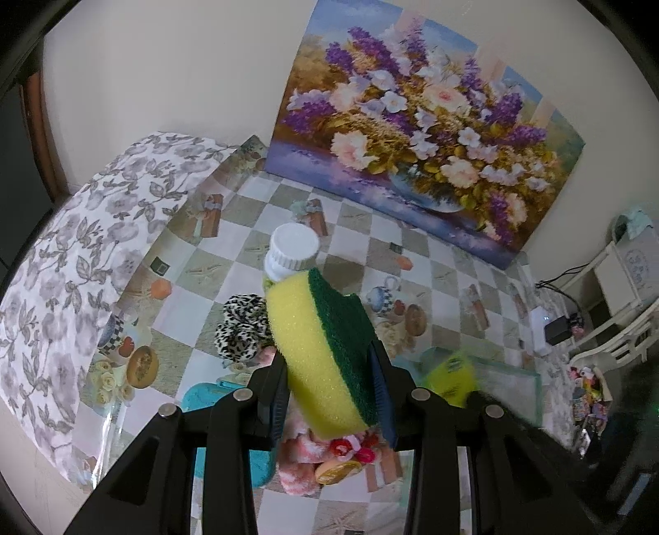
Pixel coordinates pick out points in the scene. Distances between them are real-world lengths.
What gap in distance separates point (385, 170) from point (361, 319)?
0.379 m

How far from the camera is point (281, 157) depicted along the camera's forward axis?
43.3 centimetres

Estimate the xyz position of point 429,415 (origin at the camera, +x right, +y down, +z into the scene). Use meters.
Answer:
(0.031, 0.041, 0.066)

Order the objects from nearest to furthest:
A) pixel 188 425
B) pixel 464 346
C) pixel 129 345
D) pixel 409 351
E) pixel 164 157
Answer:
pixel 188 425, pixel 129 345, pixel 409 351, pixel 464 346, pixel 164 157

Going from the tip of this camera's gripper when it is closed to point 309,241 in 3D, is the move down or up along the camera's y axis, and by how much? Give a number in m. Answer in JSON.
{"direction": "up", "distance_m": 0.078}

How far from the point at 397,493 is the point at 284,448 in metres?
0.172

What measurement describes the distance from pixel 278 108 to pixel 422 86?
29.4 cm

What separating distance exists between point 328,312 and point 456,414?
2.57 inches

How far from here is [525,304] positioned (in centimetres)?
47.5

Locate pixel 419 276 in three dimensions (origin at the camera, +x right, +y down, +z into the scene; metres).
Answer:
(0.156, -0.011, 0.414)

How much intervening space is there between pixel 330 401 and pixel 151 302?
0.285 m

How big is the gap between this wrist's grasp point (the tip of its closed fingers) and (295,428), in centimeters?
11.6

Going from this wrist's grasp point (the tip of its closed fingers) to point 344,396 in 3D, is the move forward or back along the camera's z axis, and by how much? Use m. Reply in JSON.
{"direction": "back", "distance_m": 0.039}

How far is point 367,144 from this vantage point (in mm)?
397

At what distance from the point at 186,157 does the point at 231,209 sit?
21.2cm

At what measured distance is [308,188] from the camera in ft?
1.522

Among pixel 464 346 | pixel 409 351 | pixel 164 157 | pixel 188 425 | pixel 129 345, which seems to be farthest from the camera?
pixel 164 157

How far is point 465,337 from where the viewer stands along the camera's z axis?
37.5 cm

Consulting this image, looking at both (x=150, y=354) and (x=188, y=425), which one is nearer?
(x=188, y=425)

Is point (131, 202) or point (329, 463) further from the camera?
point (131, 202)

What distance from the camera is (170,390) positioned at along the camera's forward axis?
227 mm

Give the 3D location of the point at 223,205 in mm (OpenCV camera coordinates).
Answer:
(-175, -128, 382)

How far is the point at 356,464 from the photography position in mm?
207

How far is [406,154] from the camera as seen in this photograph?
39.7 cm

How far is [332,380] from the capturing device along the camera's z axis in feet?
0.306

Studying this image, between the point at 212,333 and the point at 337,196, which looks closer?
the point at 212,333

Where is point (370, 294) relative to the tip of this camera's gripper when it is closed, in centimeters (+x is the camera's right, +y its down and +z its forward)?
(6.3, -1.8, 24.1)
